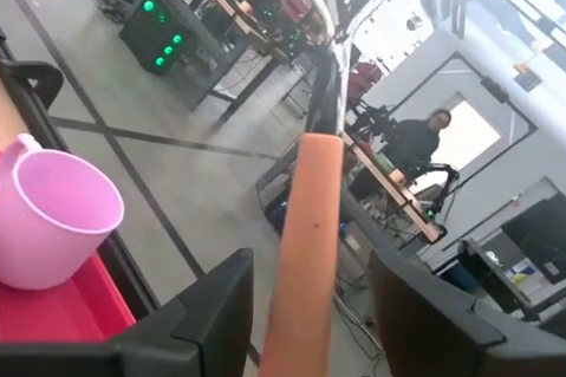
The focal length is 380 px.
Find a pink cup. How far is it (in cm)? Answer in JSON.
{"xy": [52, 223], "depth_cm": 26.4}
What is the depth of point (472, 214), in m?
3.56
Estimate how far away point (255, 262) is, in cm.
245.1
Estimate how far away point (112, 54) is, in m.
2.98
